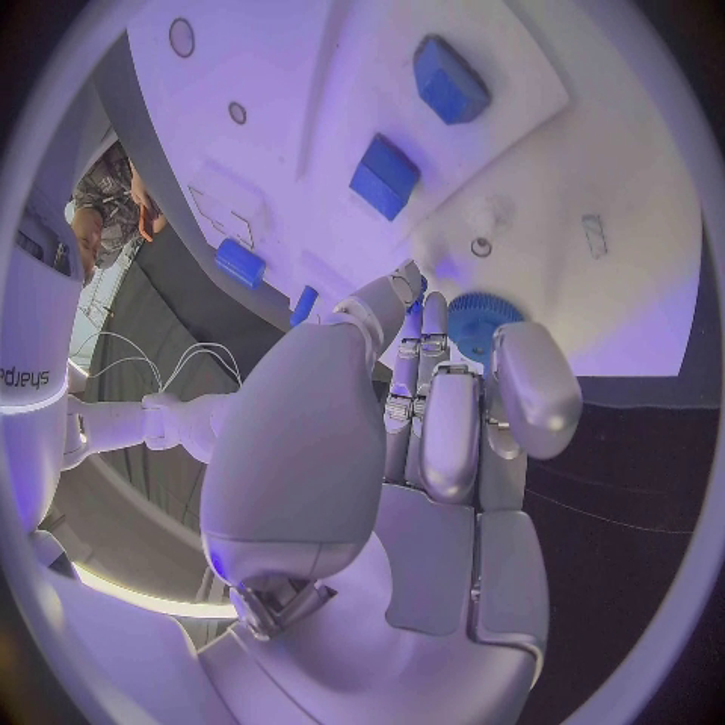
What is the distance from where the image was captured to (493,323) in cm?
11.3

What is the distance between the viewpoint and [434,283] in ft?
0.439

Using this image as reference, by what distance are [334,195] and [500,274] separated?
10.2cm

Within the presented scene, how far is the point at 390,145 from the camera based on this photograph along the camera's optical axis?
0.063 meters

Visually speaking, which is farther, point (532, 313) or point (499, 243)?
point (532, 313)

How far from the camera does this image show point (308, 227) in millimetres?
140

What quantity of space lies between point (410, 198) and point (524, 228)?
0.177 ft

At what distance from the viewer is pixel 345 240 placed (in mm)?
136

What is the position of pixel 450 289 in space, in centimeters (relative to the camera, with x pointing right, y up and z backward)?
(5.8, 4.2, -13.0)

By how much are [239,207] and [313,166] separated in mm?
77

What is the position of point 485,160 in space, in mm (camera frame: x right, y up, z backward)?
(42, 58, -52)

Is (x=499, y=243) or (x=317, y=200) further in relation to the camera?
(x=317, y=200)

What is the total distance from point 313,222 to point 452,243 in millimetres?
96

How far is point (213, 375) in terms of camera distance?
109.7 centimetres

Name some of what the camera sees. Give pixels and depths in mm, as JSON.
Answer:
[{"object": "blue gear", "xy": [482, 320], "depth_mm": 117}]

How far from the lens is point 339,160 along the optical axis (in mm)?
81

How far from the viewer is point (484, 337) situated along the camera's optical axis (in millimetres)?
123

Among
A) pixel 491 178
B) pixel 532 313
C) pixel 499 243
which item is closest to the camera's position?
pixel 491 178
